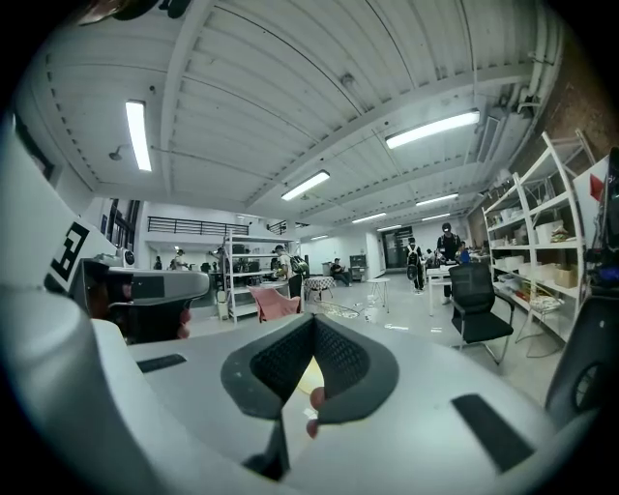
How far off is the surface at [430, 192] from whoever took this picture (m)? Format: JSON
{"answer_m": 3.63}
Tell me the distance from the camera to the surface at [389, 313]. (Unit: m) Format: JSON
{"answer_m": 2.56}
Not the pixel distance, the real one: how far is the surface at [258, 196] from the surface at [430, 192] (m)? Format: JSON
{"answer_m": 4.97}
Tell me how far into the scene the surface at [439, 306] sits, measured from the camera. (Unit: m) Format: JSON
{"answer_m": 2.23}
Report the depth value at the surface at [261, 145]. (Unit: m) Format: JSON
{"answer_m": 1.92}
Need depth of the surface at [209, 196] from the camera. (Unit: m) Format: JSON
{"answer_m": 3.26}
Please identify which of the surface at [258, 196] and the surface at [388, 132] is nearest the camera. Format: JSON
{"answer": "surface at [388, 132]"}
